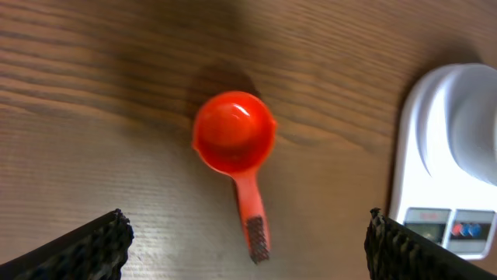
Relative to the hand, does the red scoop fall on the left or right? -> Left
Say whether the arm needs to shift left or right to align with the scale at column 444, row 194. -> Right
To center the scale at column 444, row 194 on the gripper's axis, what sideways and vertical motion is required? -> Right: 0.21 meters and down: 0.10 meters
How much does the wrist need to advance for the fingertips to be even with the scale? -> ~0.15 meters
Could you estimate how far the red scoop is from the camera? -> ~0.22 meters
